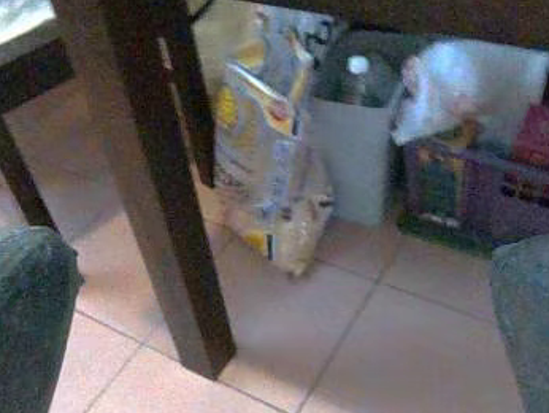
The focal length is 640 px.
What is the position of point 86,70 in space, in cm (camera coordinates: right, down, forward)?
(-17.6, -12.7, 60.3)

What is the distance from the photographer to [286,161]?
92.0 cm

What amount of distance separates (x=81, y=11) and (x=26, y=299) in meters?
0.522

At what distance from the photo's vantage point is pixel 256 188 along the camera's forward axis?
3.309 ft

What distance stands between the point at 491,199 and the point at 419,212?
0.450 ft

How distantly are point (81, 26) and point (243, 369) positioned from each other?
0.591 metres

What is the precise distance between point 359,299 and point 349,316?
1.48 inches

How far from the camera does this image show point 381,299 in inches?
41.04

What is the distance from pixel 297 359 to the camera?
38.49 inches

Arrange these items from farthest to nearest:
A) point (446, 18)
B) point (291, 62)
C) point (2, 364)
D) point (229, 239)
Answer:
point (229, 239), point (291, 62), point (446, 18), point (2, 364)

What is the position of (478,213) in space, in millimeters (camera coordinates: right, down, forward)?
(338, 12, 1068)

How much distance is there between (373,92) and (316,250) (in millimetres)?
291

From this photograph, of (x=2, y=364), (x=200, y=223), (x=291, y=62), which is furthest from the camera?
(x=291, y=62)

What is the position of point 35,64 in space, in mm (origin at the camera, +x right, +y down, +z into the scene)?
(-337, -200, 906)

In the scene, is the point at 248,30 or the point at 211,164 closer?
the point at 248,30

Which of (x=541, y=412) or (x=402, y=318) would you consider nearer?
(x=541, y=412)

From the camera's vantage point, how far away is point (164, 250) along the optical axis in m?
0.768

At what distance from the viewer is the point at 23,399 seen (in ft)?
0.261

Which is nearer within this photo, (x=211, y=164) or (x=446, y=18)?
(x=446, y=18)

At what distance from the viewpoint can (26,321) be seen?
0.079 metres

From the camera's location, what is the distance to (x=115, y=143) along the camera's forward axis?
25.97 inches

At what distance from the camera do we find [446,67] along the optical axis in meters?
0.983

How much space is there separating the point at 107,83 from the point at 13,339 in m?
0.556
